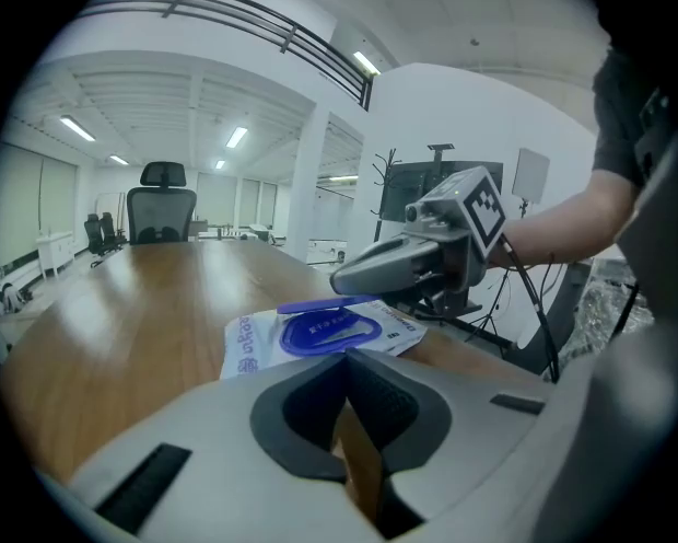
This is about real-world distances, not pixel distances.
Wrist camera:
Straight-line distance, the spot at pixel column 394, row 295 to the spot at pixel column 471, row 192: 110 millimeters.
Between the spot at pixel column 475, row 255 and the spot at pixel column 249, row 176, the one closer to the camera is the spot at pixel column 475, row 255.
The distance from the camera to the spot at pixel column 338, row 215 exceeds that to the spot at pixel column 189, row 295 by 2673 millimeters.
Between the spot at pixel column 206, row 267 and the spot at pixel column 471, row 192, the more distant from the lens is the spot at pixel column 206, row 267.
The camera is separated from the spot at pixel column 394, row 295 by 143 millimeters.
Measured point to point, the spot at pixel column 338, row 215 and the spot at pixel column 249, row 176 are 4157 millimeters apart.
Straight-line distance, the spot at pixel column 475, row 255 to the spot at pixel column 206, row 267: 488 millimeters.
